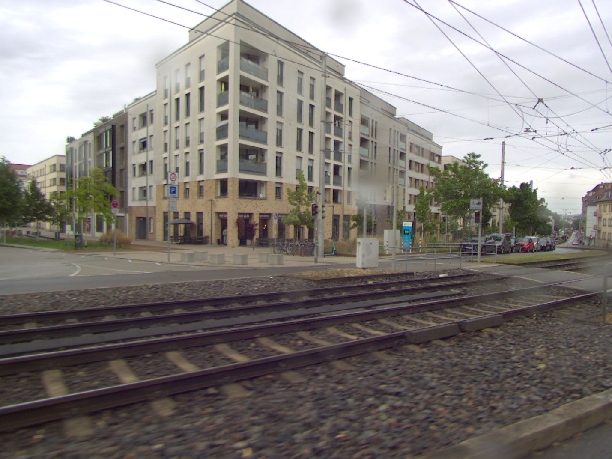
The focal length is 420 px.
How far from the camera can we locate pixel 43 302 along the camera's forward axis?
8.04 m

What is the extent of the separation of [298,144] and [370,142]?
61.8ft

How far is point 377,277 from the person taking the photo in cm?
1347

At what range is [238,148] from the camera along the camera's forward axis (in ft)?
131

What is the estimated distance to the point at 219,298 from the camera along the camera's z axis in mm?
9227

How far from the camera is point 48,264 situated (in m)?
15.5

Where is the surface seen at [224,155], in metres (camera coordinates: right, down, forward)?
(-7.15, -6.24, 36.64)

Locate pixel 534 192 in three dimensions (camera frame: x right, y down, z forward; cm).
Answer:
(3362, -519, 6364)

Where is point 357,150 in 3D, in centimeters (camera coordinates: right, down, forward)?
(684, -1019, 5694)

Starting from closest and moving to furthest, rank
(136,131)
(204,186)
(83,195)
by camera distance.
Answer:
(83,195)
(204,186)
(136,131)

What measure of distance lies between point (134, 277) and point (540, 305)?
414 inches

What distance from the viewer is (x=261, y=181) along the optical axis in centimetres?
4042

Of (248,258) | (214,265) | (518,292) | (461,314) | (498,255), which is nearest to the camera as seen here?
(461,314)

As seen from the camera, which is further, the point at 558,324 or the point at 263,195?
the point at 263,195

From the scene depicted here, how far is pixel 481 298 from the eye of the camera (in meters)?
9.67

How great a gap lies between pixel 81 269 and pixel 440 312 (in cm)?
1204

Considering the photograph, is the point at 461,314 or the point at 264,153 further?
the point at 264,153

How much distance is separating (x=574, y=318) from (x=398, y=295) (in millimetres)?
3260

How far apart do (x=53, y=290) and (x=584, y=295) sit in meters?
11.8

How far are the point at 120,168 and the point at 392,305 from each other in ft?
189

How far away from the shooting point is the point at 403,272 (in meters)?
14.5

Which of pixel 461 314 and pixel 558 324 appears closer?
pixel 558 324

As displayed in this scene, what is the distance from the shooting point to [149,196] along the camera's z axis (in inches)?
1945
